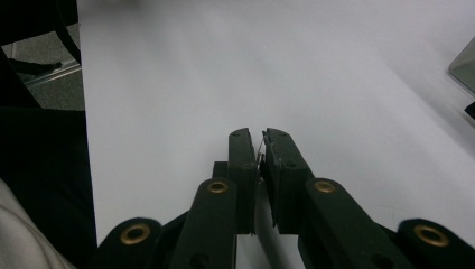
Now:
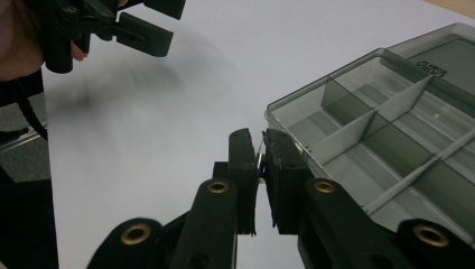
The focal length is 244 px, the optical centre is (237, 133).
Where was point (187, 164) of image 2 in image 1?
[298, 98]
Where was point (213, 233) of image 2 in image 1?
on the gripper
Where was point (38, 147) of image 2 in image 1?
[71, 83]
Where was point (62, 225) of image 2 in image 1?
[97, 171]
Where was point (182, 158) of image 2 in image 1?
[286, 88]
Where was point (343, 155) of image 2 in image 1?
out of view
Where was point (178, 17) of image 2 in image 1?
out of view
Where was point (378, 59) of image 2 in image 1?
out of view
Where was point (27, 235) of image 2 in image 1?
[54, 175]
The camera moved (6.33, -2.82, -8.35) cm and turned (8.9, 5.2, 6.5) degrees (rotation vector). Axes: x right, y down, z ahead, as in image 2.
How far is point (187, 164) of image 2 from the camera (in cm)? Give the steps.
Same point in image 1: (298, 98)
Lens distortion: small
With the camera's turn undone = (298, 98) rotated by (-8.9, -5.2, -6.5) degrees = (272, 131)
Shift in x = 272 - 187 = 85 px
Pixels from centre = 272 - 237 = 35 px
Depth = (focal length * move right - pixels from centre * move ahead) / shift = (244 * 6.33 - 35 * (-8.35)) / 85 = (1544.52 - (-292.25)) / 85 = 1836.77 / 85 = 21.6 cm
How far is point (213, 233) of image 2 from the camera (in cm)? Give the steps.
Same point in image 1: it moves with the camera, so can't triangulate
Depth: about 5.3 cm
